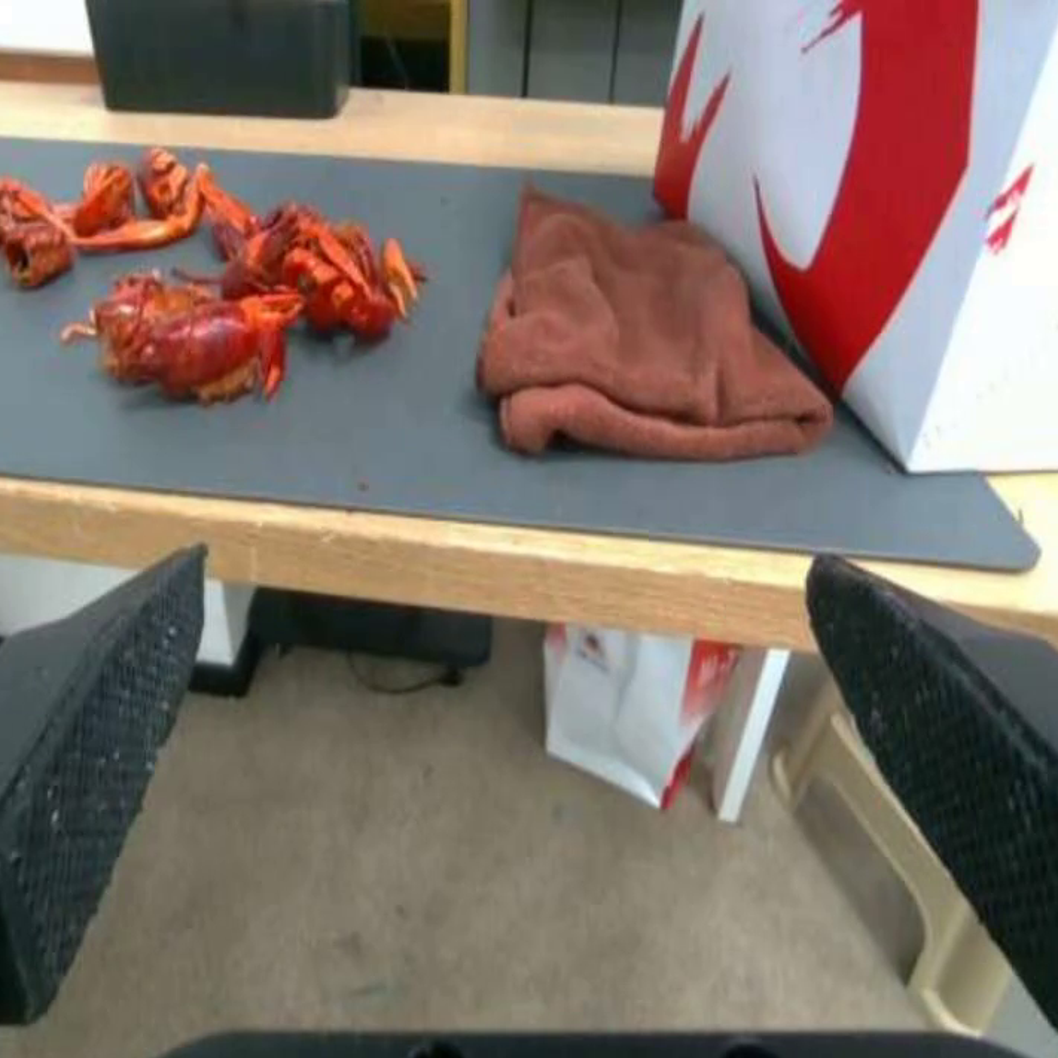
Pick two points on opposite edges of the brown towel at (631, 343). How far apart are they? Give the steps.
Real size ~ 14.5 cm
Opposite edges: (491, 312), (811, 383)
Size in the image = sqrt((811 - 491)**2 + (383 - 312)**2) = 328 px
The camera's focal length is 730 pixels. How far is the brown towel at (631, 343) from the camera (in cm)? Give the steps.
Depth = focal length * real size / size in the image = 730 * 14.5 / 328 = 32.3 cm
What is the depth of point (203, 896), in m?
1.067
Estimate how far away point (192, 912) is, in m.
1.051
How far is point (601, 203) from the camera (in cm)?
53.9
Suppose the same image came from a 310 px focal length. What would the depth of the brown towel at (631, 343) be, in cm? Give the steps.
Depth = focal length * real size / size in the image = 310 * 14.5 / 328 = 13.7 cm
